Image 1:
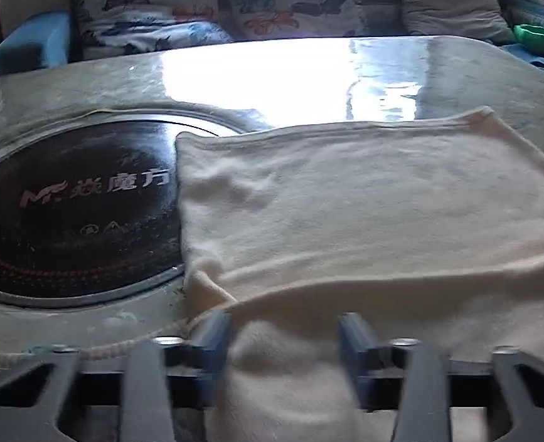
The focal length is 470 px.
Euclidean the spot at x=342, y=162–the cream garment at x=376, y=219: 2.8 inches.
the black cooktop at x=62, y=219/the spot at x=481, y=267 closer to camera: The spot at x=481, y=267.
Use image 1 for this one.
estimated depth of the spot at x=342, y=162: 13.0 inches.
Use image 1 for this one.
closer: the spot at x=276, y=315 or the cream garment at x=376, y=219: The spot at x=276, y=315.
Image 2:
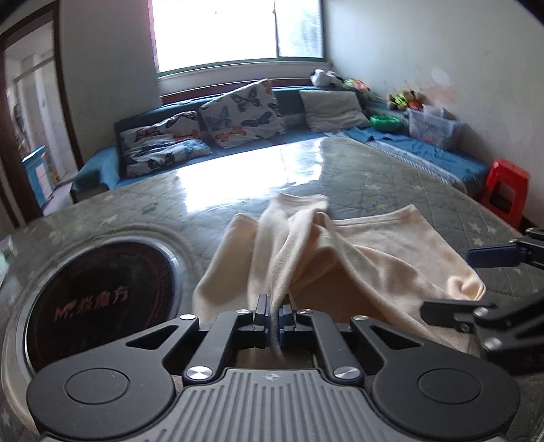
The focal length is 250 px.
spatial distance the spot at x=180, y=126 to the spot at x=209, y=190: 59.6 inches.
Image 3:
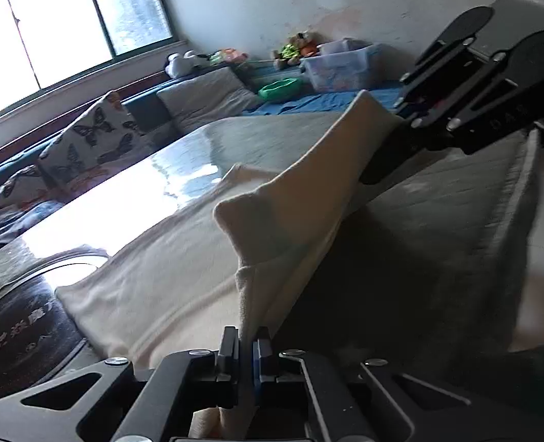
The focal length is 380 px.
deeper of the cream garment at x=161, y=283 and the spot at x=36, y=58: The spot at x=36, y=58.
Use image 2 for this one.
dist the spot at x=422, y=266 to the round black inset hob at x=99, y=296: 14.4 inches.
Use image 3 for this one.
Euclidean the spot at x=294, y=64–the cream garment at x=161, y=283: 94.4 inches.
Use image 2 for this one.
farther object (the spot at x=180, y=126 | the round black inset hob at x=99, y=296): The spot at x=180, y=126.
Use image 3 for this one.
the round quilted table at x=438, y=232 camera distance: 11.3 inches.
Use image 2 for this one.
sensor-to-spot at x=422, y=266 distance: 9.4 inches.
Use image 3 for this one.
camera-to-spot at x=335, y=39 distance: 89.9 inches.
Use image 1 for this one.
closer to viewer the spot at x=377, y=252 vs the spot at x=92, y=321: The spot at x=92, y=321.
